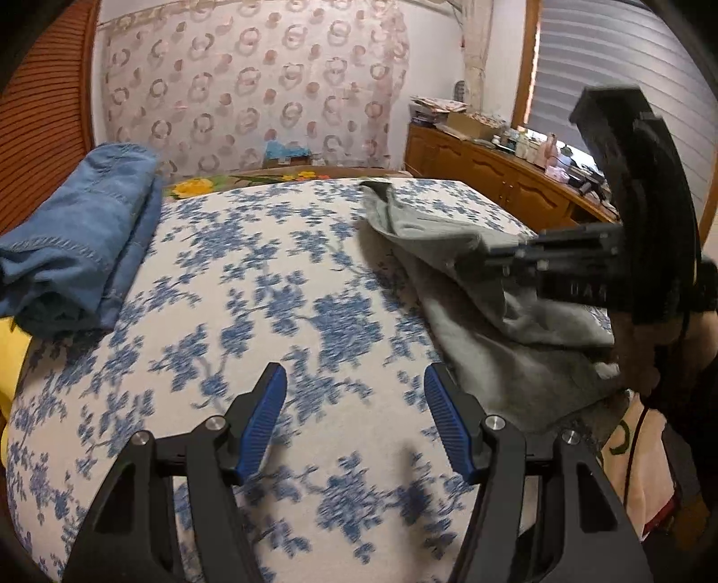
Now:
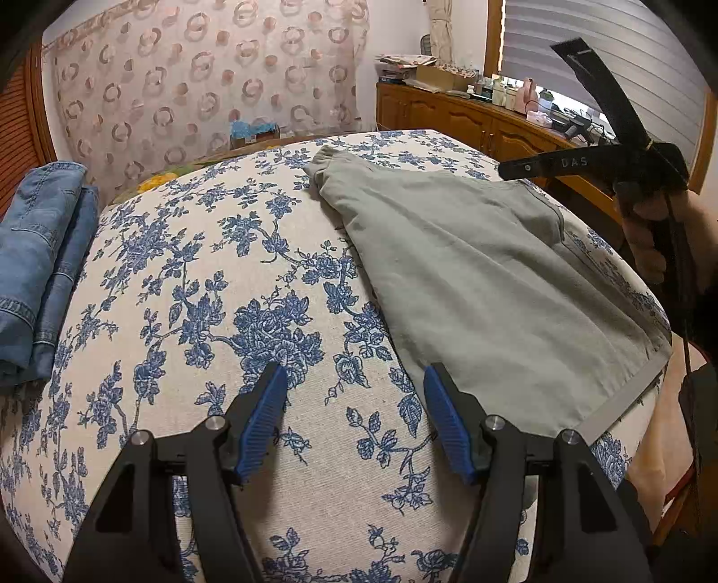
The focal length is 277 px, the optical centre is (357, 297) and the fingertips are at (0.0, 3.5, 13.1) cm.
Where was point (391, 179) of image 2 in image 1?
[427, 222]
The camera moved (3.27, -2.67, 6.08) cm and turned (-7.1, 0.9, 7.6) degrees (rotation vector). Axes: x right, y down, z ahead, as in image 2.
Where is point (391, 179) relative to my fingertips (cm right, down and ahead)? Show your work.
Same point in image 1: (427, 222)
Lens distortion: too large to triangulate
Depth by eye: about 23.2 cm
Right of the camera: about 3.1 cm
Down from the camera: about -10.6 cm
Offset = (right, down, depth) - fingertips = (3.1, -10.6, 23.2) - (0.0, 3.5, 13.1) = (3.1, -14.1, 10.1) cm
Is that point where the fingertips would close? no
